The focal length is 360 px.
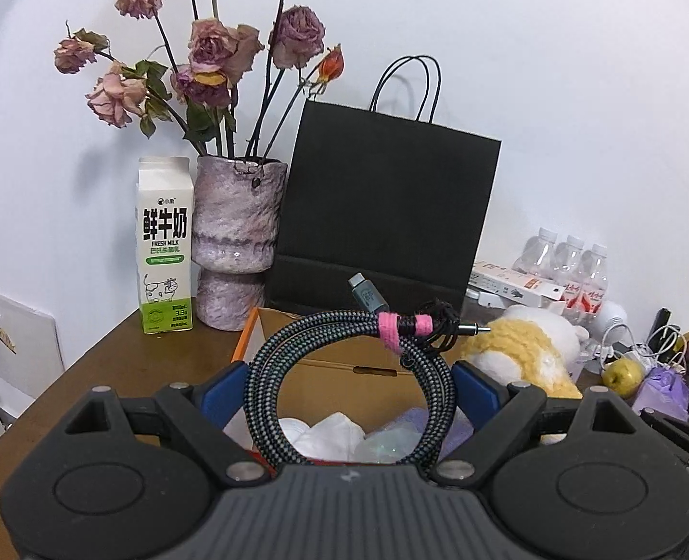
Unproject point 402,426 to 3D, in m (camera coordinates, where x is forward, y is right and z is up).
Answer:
(0.279, 0.048, -0.122)

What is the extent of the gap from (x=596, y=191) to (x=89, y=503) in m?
0.715

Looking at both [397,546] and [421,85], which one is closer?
[397,546]

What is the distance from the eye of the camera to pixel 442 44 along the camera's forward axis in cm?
45.9

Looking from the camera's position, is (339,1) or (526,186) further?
(526,186)

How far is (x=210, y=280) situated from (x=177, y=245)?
74mm

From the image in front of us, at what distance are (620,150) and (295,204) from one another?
59.0 cm

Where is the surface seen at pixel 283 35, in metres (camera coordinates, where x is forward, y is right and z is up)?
(0.304, -0.064, 0.251)

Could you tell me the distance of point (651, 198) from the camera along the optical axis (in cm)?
50.6

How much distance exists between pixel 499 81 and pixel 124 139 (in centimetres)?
64.9

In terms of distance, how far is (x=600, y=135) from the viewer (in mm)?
481

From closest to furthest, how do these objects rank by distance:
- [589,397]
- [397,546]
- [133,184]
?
[397,546] → [589,397] → [133,184]

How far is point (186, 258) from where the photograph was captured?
1.452 ft

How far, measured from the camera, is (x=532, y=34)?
435 millimetres

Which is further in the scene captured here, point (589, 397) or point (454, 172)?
point (454, 172)

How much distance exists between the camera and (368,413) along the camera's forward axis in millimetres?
389

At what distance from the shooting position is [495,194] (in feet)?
1.753

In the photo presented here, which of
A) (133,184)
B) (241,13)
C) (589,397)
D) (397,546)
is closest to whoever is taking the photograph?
(397,546)

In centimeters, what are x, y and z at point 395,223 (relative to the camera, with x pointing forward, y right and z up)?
(44.4, 6.4, 7.0)

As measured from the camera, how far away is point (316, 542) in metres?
0.042

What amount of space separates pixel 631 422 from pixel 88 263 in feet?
2.648

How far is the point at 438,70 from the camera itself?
472 mm

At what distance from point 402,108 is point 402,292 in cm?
28.0
